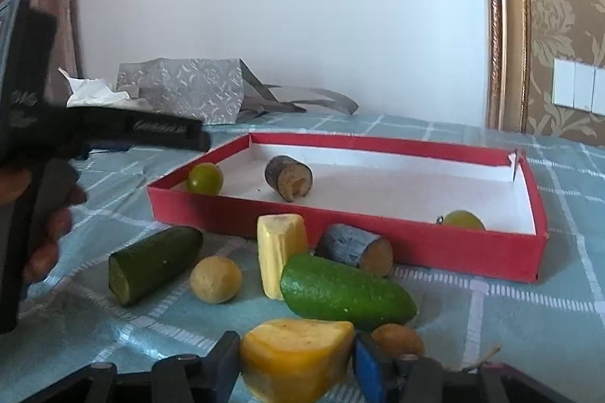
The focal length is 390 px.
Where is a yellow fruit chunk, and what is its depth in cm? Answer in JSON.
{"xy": [291, 360], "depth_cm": 11.8}
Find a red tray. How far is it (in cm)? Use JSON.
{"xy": [390, 188], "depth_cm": 36.3}
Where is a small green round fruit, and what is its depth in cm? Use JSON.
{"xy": [204, 179], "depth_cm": 34.3}
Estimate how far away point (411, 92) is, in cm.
78.3
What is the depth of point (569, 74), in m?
0.54
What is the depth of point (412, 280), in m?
0.24
